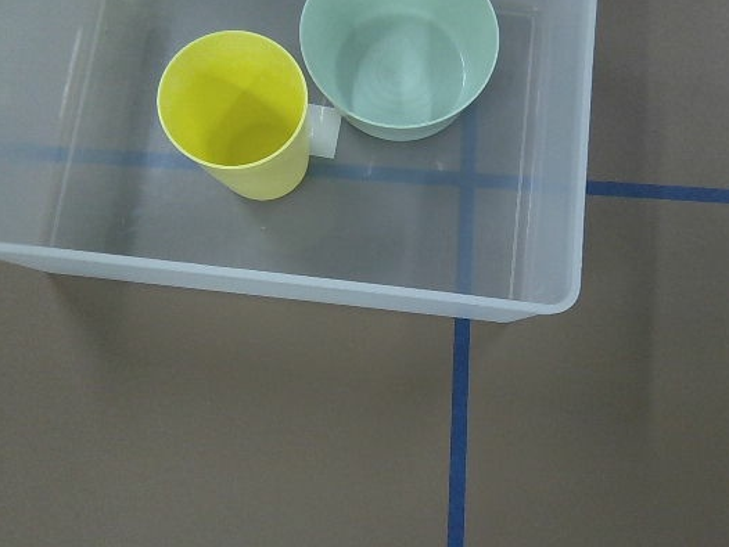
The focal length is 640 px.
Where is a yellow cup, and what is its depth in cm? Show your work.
Pixel: (233, 96)
Edge pixels: (160, 115), (305, 115)
Span in pixels = 305 - 160 = 145 px
Actual span ≈ 8.2 cm
Distance = focal length × actual span / span in pixels = 640 × 8.2 / 145 = 36.2 cm
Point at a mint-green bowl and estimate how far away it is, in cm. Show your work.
Pixel: (399, 45)
Edge pixels: (304, 56), (496, 56)
Span in pixels = 496 - 304 = 192 px
Actual span ≈ 11.6 cm
Distance = focal length × actual span / span in pixels = 640 × 11.6 / 192 = 38.7 cm
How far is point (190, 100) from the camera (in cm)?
35.4
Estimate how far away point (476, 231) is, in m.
0.413
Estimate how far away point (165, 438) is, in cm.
38.1
